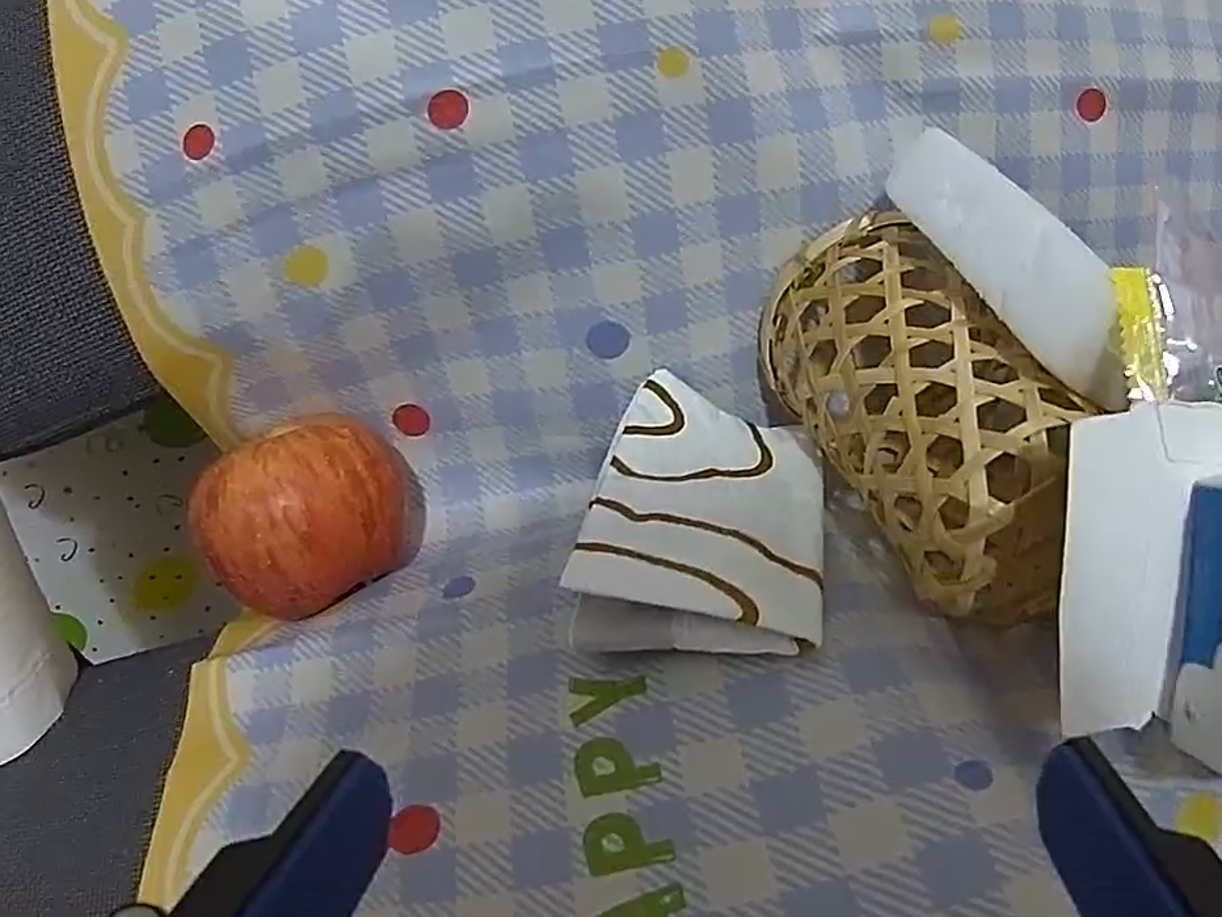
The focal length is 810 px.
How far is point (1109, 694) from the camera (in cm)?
16.5
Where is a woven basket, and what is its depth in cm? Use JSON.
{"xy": [907, 382], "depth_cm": 21.5}
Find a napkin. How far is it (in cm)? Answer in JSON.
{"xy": [703, 524], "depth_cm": 23.8}
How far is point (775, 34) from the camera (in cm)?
23.3
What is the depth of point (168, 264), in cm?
21.3
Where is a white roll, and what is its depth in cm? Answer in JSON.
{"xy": [1002, 240], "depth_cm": 20.6}
